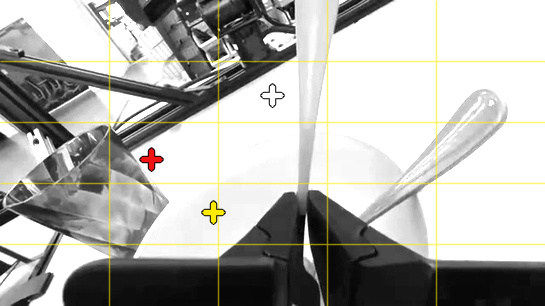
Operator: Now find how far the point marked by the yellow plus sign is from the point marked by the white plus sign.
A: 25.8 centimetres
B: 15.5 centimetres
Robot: A: 25.8 centimetres
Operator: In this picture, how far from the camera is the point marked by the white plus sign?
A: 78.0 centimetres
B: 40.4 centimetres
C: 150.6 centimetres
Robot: B: 40.4 centimetres
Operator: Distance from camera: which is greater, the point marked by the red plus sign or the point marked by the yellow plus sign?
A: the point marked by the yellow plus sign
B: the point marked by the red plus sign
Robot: B: the point marked by the red plus sign
